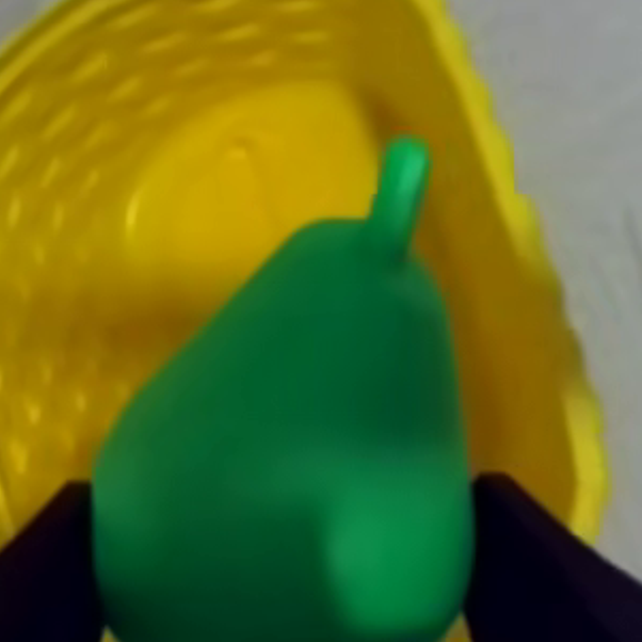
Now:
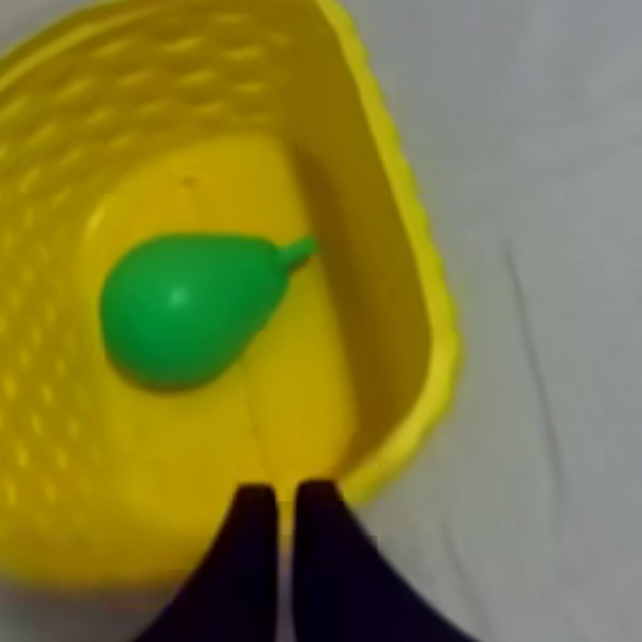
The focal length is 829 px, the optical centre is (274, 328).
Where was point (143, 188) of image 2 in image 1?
[190, 153]
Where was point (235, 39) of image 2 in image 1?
out of view
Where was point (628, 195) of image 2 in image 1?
out of view
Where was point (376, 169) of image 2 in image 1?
[495, 212]
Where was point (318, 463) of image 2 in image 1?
hidden
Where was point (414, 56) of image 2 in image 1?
out of view
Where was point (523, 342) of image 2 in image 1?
out of view
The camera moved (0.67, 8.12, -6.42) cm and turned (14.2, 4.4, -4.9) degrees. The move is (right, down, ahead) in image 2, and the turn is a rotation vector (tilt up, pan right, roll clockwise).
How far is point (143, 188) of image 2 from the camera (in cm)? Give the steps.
Match in image 1: (190, 153)
Lens distortion: small
Corrected for the turn = (190, 153) rotated by (-14.2, -4.4, 4.9) degrees = (134, 351)
Disparity in y = 351 - 188 = 163 px
Pixels from centre = 351 - 328 = 23 px
Depth = (focal length * move down - pixels from centre * move ahead) / disparity = (829 * 8.12 - 23 * (-6.42)) / 163 = (6731.48 - (-147.66)) / 163 = 6879.14 / 163 = 42.2 cm
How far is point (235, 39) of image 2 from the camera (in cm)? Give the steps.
Match in image 1: out of view, so can't triangulate
Estimated depth ≈ 35.2 cm
